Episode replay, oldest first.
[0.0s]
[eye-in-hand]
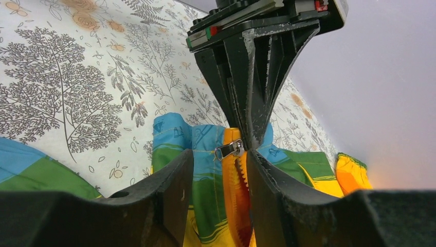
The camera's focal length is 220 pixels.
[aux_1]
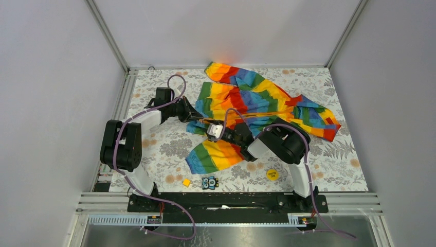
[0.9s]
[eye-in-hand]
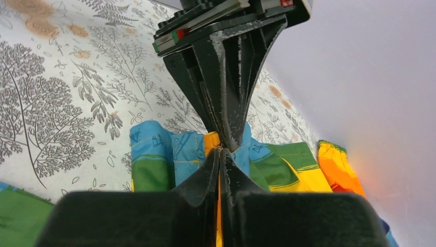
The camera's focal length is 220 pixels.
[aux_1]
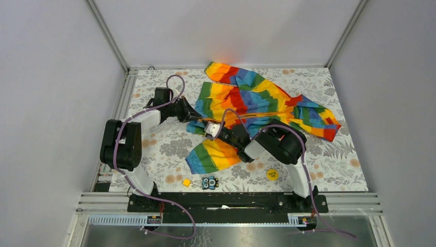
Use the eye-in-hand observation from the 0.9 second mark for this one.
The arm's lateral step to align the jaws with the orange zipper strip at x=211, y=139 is 0.2 inches left.
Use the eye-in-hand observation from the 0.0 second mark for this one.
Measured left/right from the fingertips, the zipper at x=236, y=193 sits 0.5 inches right.
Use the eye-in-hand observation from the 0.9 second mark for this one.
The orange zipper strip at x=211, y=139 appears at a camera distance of 6.1 inches.
